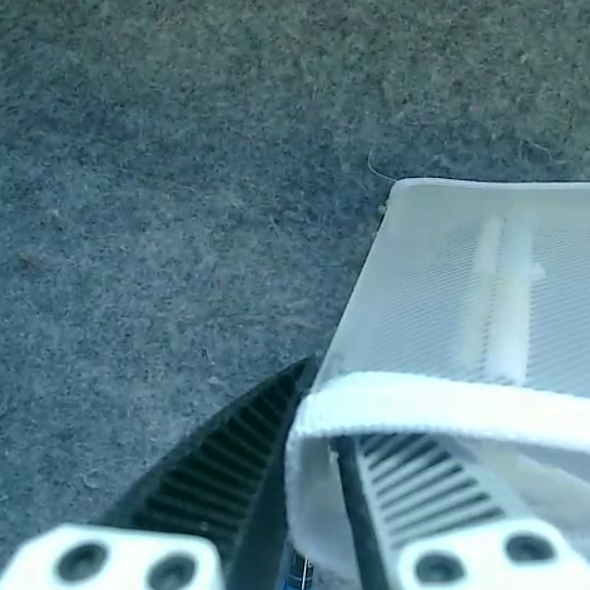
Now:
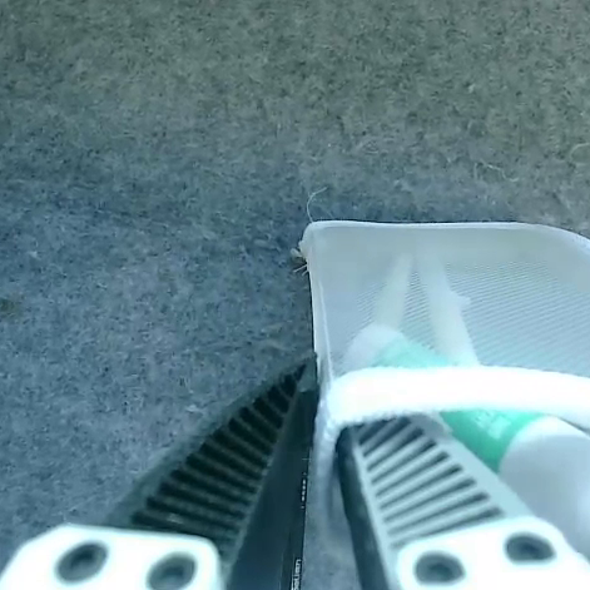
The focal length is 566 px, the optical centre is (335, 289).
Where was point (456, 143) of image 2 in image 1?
[502, 118]
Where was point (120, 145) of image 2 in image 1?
[146, 100]
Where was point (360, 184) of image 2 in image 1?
[396, 157]
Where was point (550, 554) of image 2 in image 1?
on the gripper
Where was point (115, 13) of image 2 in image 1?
out of view
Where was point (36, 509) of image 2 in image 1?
[57, 468]
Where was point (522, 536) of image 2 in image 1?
on the gripper
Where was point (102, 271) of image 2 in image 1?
[125, 234]
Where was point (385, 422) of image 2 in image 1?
moved
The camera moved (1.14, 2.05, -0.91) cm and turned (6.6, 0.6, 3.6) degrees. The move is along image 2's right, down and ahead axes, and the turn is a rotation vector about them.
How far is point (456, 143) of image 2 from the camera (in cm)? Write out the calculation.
Match in image 1: (502, 118)
Lens distortion: small
Corrected for the turn = (502, 118) rotated by (-6.6, -0.6, -3.6) degrees = (482, 178)
Parallax in y = 178 − 143 = 35 px
Pixels from centre = 178 − 289 = -111 px
Depth = (focal length × move down − pixels from centre × move ahead) ÷ parallax = (566 × 2.05 − (-111) × (-0.91)) ÷ 35 = (1160.3 − 101.01) ÷ 35 = 1059.29 ÷ 35 = 30.3 cm
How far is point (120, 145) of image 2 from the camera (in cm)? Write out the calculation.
Match in image 1: (146, 100)
Lens distortion: small
Corrected for the turn = (146, 100) rotated by (-6.6, -0.6, -3.6) degrees = (136, 181)
Parallax in y = 181 − 145 = 36 px
Pixels from centre = 181 − 289 = -108 px
Depth = (focal length × move down − pixels from centre × move ahead) ÷ parallax = (566 × 2.05 − (-108) × (-0.91)) ÷ 36 = (1160.3 − 98.28) ÷ 36 = 1062.02 ÷ 36 = 29.5 cm
